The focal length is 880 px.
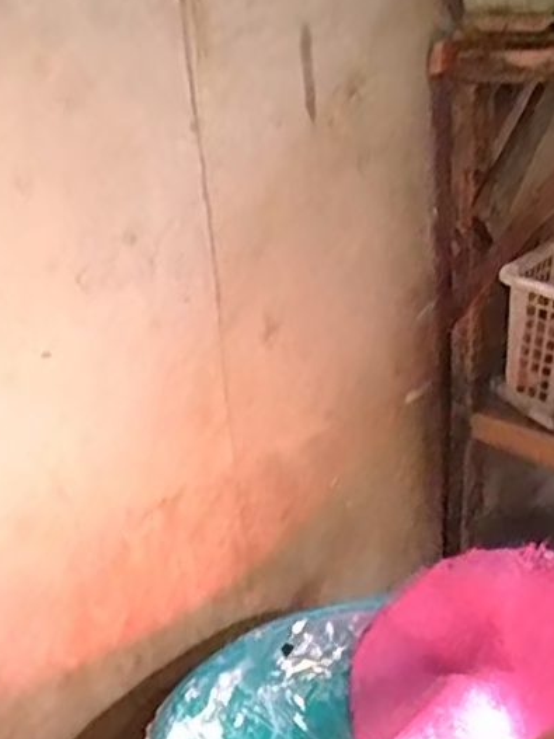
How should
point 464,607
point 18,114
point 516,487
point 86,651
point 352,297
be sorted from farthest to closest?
point 516,487
point 352,297
point 464,607
point 86,651
point 18,114

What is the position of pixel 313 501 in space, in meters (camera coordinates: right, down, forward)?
(0.043, 0.156, 1.034)

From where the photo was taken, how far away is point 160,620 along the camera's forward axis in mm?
876

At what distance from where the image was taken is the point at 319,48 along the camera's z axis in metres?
0.898

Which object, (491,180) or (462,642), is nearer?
(462,642)

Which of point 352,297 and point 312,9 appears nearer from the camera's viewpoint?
point 312,9

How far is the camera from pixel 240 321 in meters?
0.900

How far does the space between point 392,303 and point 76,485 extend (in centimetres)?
46.3

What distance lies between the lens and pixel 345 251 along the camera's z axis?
0.990 metres

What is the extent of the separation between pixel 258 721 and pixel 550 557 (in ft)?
1.140

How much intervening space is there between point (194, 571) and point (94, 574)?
0.118 m

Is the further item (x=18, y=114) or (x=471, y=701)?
(x=471, y=701)

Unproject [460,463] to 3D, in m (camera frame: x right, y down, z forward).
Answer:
(0.263, 0.134, 1.242)

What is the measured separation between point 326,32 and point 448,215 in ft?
0.909

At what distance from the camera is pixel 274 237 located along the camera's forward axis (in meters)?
0.907

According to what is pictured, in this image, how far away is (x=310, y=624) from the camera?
0.918 metres

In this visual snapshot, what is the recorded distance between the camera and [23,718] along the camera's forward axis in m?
0.779

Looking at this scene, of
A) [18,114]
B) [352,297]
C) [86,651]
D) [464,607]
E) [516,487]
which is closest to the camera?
[18,114]

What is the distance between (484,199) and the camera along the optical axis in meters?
1.054

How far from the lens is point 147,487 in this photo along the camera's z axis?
0.852 metres

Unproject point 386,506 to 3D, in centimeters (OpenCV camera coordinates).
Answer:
(14.3, 18.0, 113.9)

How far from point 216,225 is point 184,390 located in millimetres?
158

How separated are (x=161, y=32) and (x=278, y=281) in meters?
0.252
